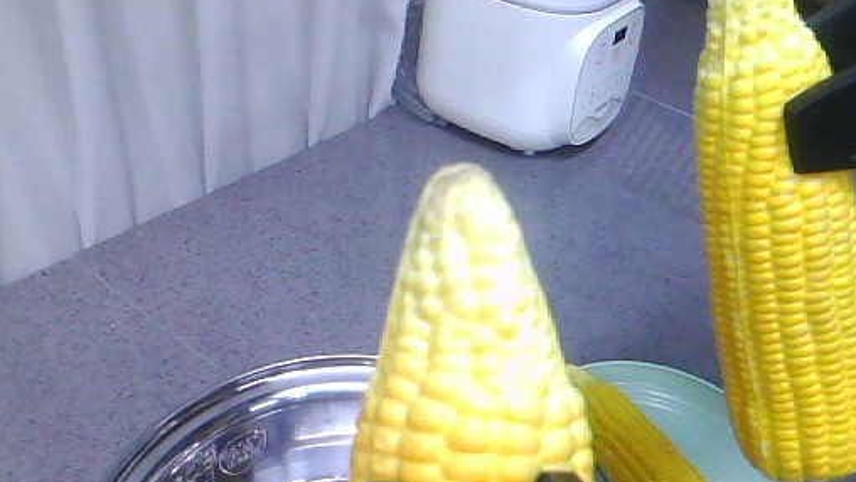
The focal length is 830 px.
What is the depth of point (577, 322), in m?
0.710
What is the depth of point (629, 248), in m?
0.798
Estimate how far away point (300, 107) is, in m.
0.838
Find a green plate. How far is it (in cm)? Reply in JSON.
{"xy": [683, 405], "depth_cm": 57.1}
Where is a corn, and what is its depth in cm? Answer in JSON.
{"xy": [474, 408], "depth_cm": 11.2}
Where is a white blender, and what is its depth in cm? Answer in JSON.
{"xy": [529, 37], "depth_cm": 80.4}
